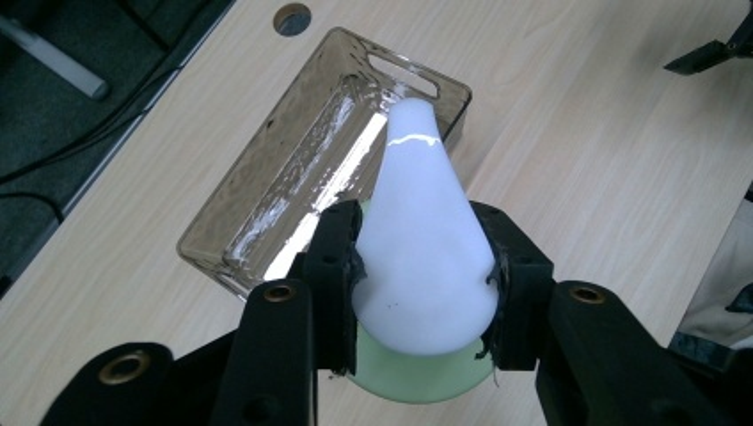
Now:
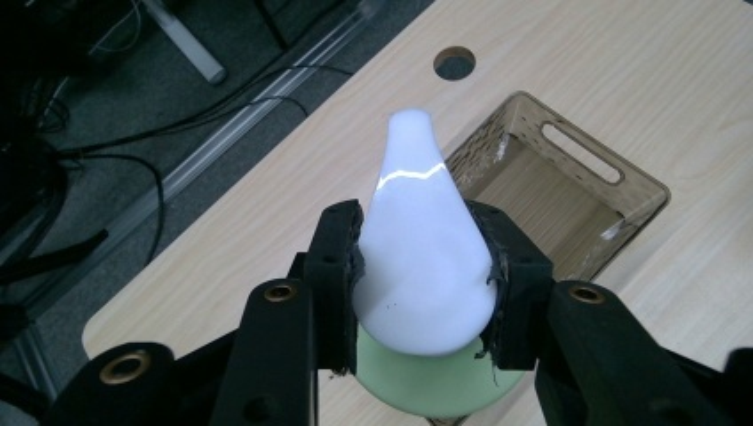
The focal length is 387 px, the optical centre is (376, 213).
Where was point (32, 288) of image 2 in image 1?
out of view
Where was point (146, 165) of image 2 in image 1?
[40, 199]
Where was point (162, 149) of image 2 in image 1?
[55, 178]
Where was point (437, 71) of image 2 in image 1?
[278, 30]
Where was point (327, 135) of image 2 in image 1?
[182, 111]
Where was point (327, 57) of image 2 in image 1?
hidden
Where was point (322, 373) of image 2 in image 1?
[213, 334]
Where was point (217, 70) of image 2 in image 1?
[98, 84]
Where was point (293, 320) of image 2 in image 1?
on the gripper
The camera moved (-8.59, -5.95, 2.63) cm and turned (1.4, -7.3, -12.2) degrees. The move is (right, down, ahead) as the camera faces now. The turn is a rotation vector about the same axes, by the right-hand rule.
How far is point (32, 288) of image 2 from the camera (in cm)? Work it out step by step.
Same point in image 1: out of view, so can't triangulate
Depth ≈ 125.1 cm
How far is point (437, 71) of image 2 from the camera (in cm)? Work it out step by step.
Same point in image 1: (278, 30)
Lens distortion: small
Corrected for the turn = (278, 30) rotated by (-1.4, 7.3, 12.2) degrees = (368, 34)
Shift in x = 368 − 437 = -69 px
Pixels from centre = 368 − 376 = -8 px
Depth = (focal length × move right − pixels from centre × move ahead) / shift = (387 × (-8.59) − (-8) × 2.63) / (-69) = (-3324.33 − (-21.04)) / (-69) = -3303.29 / (-69) = 47.9 cm
